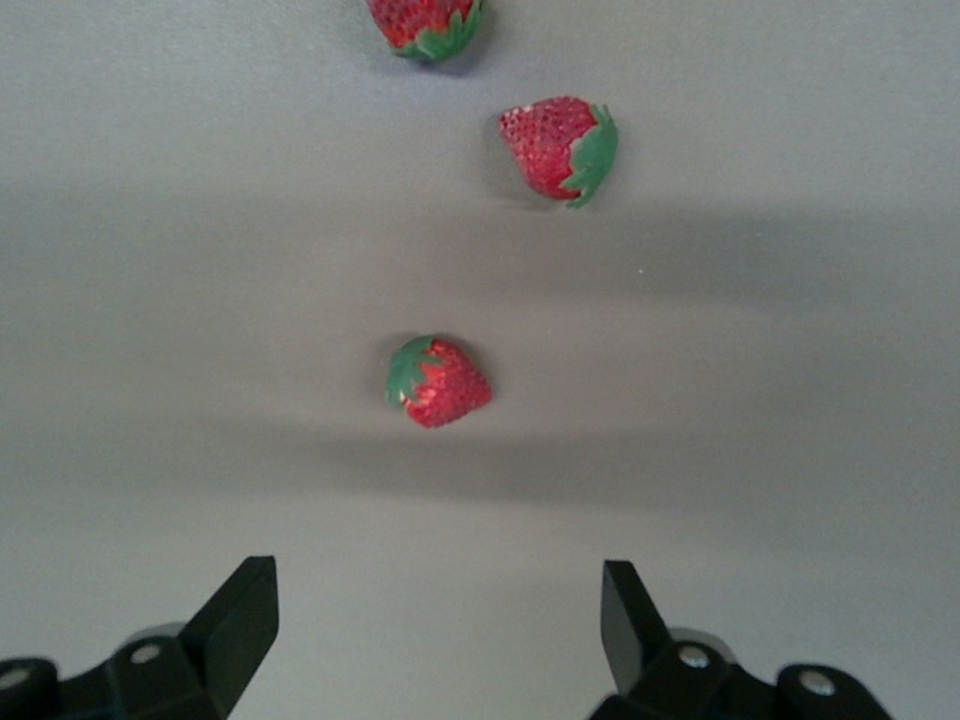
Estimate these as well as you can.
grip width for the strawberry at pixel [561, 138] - 3.1 cm
